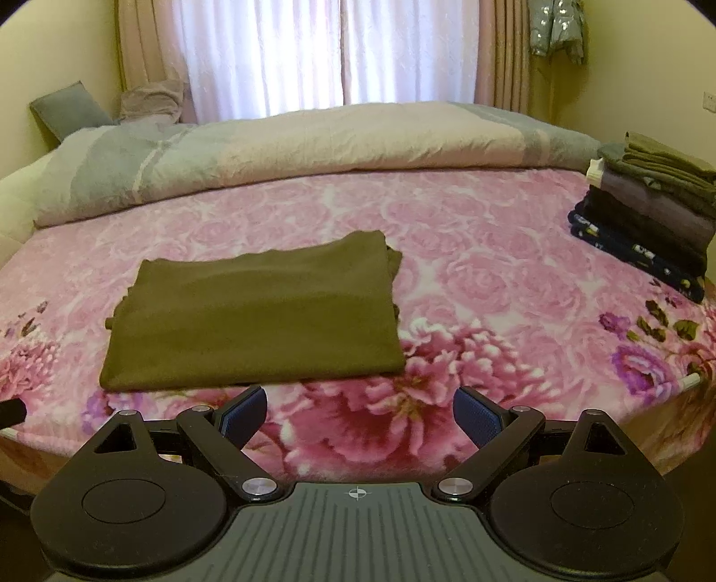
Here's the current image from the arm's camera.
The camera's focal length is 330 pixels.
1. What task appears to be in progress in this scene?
Laundry appears to be being folded and stacked on a bed.
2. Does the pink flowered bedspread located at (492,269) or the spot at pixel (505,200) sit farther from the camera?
the spot at pixel (505,200)
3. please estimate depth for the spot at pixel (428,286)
0.429 m
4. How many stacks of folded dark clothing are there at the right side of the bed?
One stack
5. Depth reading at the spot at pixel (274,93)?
1.527 m
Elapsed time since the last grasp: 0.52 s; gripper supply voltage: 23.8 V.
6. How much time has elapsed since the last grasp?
The time elapsed since the last grasp is 0.52 s.
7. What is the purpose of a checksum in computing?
A checksum is used to detect errors in data that has been stored or transmitted.
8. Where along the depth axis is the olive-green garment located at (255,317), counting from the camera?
0.360 m
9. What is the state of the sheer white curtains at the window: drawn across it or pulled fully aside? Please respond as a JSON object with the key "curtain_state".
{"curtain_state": "drawn across it"}
